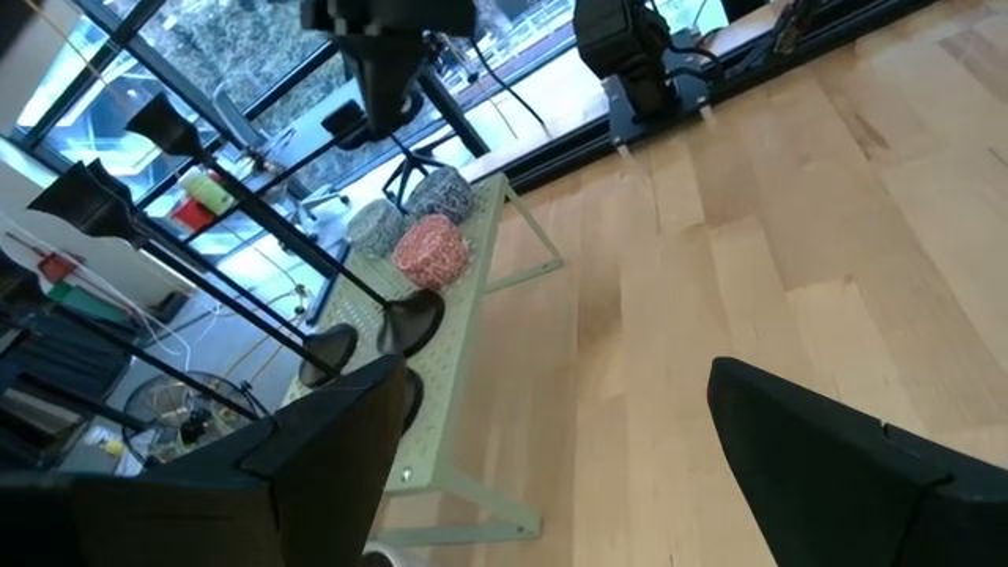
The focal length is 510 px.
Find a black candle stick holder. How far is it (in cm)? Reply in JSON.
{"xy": [415, 314], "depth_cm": 41.9}
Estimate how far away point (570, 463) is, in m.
0.42
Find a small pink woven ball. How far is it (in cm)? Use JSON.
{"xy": [432, 252], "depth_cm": 41.9}
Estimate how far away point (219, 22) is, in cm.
323.7
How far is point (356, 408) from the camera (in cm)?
8.1
